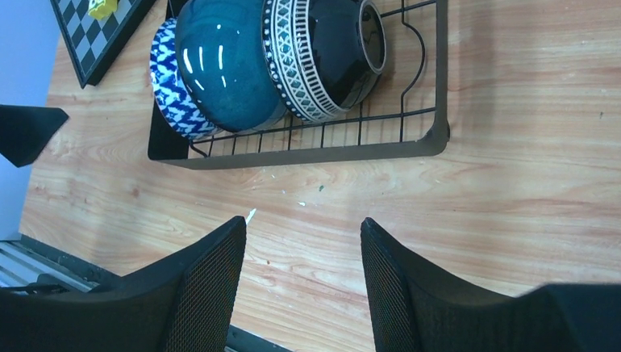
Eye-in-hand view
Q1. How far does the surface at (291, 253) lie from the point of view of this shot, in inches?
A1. 13 in

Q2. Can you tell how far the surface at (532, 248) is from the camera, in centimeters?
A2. 24 cm

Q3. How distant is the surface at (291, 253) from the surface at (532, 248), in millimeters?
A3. 202 mm

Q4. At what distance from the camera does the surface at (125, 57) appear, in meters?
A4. 0.55 m

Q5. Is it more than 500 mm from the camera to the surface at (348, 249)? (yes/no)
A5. no

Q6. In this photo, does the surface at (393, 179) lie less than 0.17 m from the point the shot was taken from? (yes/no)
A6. no

